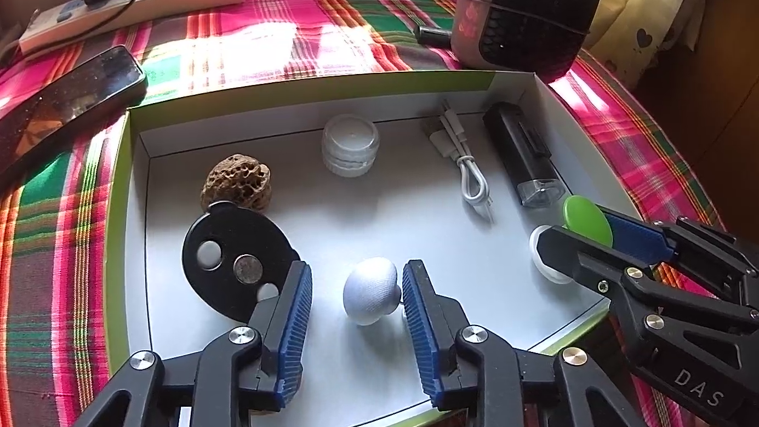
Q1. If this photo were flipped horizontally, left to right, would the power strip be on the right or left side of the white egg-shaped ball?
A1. right

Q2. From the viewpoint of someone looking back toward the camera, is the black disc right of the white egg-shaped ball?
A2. yes

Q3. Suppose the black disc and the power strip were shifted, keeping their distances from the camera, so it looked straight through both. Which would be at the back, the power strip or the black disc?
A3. the power strip

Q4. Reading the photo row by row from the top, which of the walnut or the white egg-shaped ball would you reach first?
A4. the walnut

